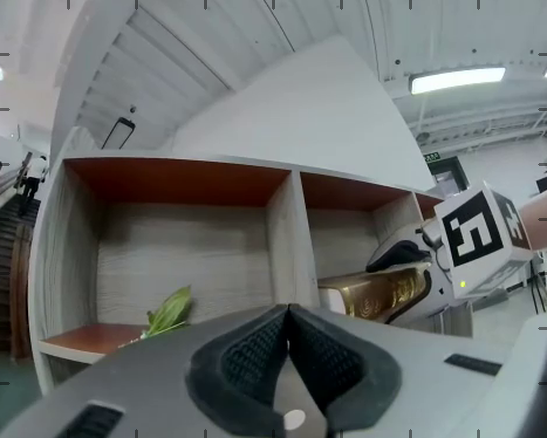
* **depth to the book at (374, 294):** 17.7 centimetres
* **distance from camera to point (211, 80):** 142.7 centimetres
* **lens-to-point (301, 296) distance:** 19.9 centimetres
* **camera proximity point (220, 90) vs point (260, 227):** Point (260, 227)
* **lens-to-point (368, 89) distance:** 75.8 centimetres
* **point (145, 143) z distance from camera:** 199.0 centimetres
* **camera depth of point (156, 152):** 18.0 centimetres
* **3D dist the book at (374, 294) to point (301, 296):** 8.6 centimetres
